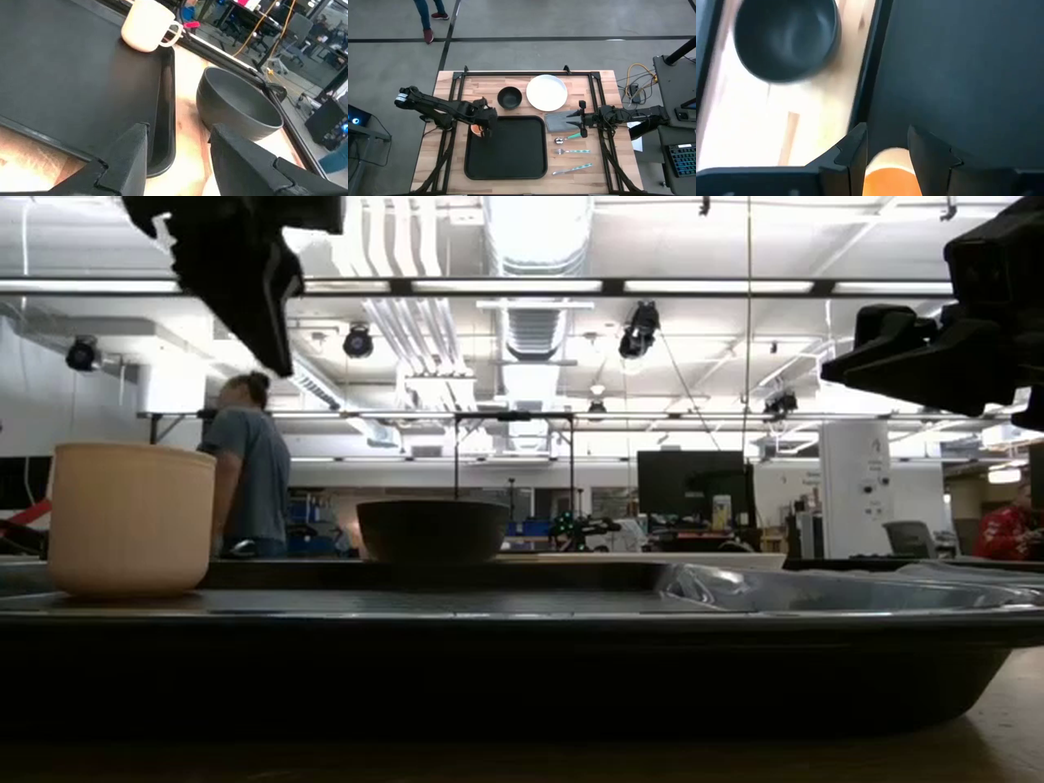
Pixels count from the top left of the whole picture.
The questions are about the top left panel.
1. Which side would I find the tray seen at column 19, row 52 on relative to my fingers, left or right?
Options: right | left
left
2. What's the forward offset of the tray seen at column 19, row 52 from the fingertips along the tool axis?
Options: 26.8 centimeters | 54.8 centimeters | 112.2 centimeters
26.8 centimeters
